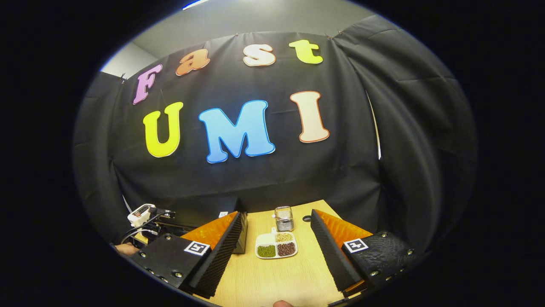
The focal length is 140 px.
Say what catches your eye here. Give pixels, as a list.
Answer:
- wooden table (272, 281)
- small glass jar (282, 218)

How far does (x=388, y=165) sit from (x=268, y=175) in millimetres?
684

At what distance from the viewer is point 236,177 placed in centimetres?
64.7

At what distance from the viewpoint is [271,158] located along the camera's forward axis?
64.7 centimetres

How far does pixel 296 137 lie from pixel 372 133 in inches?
18.51

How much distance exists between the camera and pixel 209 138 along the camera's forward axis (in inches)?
23.17

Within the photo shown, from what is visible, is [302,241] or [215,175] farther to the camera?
[215,175]

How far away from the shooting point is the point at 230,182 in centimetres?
64.9

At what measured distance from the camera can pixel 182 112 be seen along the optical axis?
54.1cm

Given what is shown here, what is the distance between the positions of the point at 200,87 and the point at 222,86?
12.4cm

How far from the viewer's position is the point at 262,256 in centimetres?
36.8

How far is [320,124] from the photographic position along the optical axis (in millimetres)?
632

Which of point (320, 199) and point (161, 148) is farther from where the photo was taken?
point (320, 199)

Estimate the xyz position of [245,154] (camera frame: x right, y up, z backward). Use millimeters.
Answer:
(-129, 11, -630)

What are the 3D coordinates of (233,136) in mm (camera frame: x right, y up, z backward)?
(-183, 106, -601)

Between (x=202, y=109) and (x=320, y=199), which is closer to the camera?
(x=202, y=109)

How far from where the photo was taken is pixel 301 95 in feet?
1.953

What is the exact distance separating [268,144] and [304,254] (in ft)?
1.814
